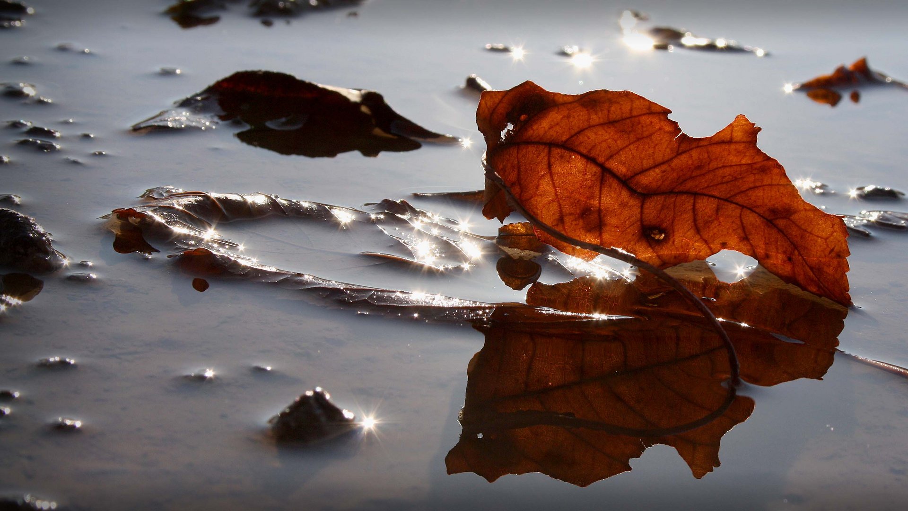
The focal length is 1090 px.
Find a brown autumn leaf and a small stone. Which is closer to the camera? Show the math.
Brown autumn leaf: pixel (653, 184), depth ≈ 26.7 cm
Small stone: pixel (311, 419), depth ≈ 21.1 cm
Compare the depths: 21.1 < 26.7
Closer to the camera: small stone
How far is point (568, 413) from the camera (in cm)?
22.6
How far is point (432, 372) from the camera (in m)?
0.233
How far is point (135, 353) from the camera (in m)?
0.228
